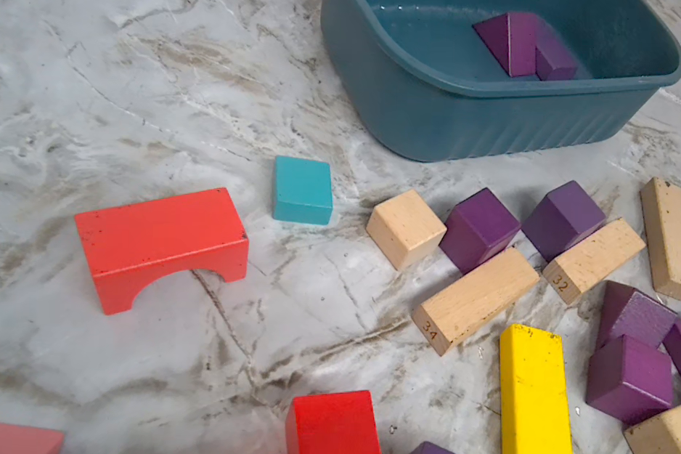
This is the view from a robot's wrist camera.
From the image, the width of the light blue block at pixel column 299, row 175 is estimated at 2.8 cm.
